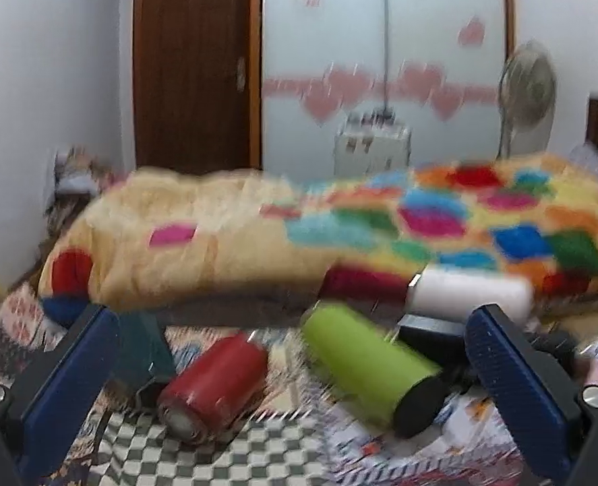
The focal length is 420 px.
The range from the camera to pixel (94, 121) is 2.3 meters.
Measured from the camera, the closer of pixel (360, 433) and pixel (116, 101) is pixel (360, 433).
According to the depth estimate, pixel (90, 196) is 1.8 meters from the camera.
